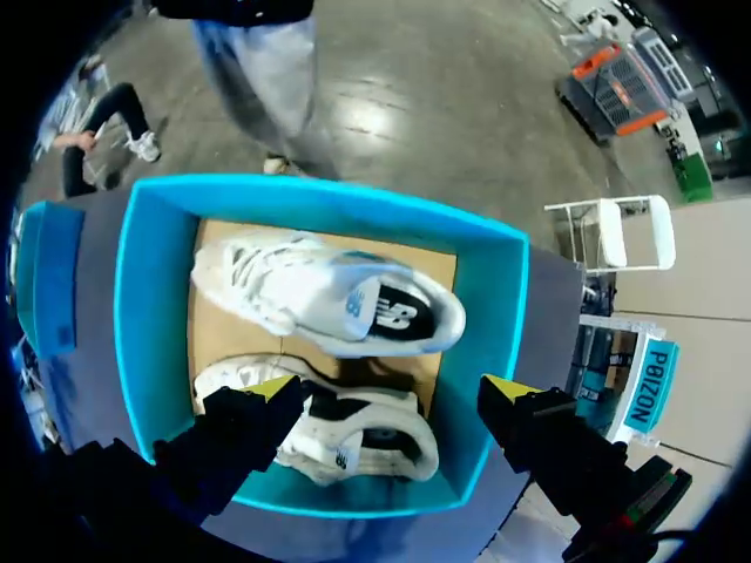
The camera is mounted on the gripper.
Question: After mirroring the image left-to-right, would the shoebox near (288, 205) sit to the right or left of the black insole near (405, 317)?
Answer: right

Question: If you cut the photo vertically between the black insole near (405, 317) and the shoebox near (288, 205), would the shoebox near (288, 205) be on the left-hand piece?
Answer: yes

